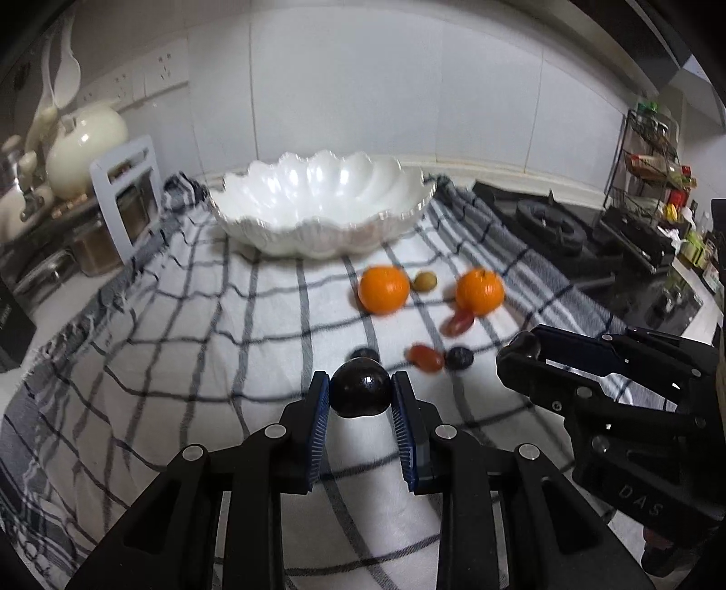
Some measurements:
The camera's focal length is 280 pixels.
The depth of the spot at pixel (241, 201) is 13.4in.
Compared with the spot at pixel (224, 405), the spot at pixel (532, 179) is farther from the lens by 14.2in.
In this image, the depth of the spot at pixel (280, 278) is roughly 11.1in.
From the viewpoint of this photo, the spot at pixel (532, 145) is 19.2in away.
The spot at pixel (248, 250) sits 12.2in from the camera.
